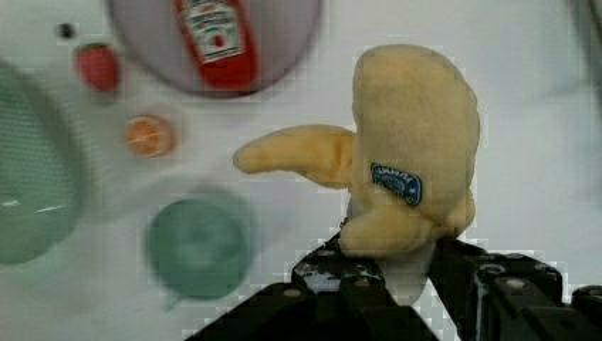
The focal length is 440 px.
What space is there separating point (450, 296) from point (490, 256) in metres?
0.022

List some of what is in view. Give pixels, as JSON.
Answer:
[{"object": "mug", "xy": [198, 246]}]

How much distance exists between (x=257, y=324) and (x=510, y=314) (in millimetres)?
61

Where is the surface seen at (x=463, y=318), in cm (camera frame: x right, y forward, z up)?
(4.8, 13.7, -4.8)

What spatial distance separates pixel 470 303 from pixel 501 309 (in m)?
0.019

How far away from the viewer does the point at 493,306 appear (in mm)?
117

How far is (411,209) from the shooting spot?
13.8 centimetres

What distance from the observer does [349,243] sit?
0.446ft

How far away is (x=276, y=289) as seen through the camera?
0.108 metres

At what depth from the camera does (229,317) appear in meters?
0.096

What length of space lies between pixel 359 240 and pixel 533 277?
4.9 cm

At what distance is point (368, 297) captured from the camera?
0.343 ft

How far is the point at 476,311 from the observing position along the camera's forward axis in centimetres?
12.7

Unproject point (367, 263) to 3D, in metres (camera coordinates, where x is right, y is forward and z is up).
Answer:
(0.017, 0.129, -0.029)

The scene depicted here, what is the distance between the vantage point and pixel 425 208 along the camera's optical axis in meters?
0.137
